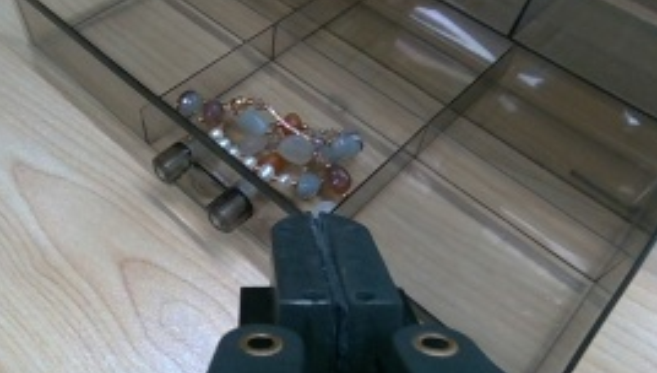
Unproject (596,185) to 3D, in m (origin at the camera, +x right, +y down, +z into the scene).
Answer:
(0.096, 0.000, 0.205)

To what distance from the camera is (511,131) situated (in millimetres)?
214

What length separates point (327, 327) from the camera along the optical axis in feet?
0.244

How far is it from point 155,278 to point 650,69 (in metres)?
0.160

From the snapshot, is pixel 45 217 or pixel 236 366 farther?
pixel 45 217

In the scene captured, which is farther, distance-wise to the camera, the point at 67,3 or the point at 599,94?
the point at 67,3

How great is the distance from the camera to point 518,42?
0.192 metres

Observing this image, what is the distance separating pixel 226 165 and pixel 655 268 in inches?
5.85

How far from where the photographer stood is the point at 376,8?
0.229 metres

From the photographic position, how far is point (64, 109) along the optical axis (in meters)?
0.192

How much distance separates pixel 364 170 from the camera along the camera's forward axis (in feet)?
0.645

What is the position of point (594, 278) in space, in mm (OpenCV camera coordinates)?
(87, 31, 184)

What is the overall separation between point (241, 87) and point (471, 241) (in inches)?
4.15

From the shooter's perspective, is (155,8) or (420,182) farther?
(155,8)

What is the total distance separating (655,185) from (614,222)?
0.018m

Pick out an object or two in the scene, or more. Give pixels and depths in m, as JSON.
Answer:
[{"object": "two-knob handle", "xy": [202, 185], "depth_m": 0.169}]

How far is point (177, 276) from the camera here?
158 mm

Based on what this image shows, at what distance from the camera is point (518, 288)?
17.6 cm
